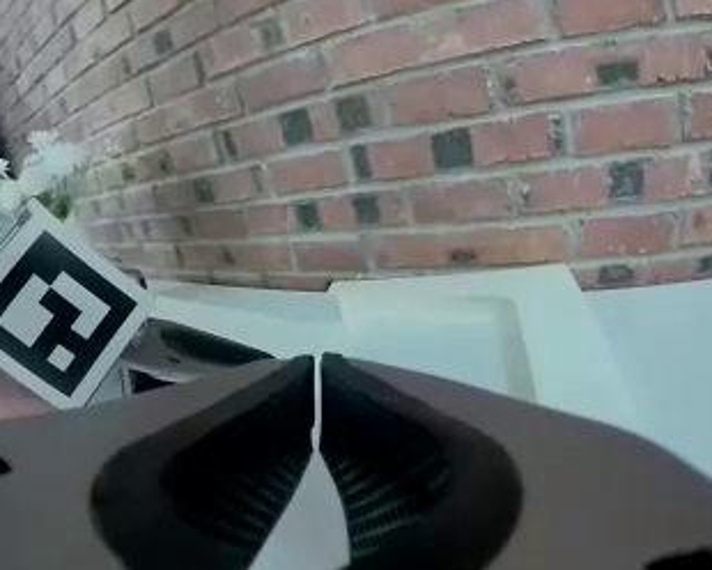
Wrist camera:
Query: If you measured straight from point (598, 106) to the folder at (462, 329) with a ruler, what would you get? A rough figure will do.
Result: 25 cm
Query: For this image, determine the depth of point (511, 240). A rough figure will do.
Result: 38 cm
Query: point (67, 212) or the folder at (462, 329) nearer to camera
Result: The folder at (462, 329)
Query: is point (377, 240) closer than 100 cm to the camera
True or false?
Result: True
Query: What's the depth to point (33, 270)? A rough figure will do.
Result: 11 cm
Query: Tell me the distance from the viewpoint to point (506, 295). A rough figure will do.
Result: 30 cm
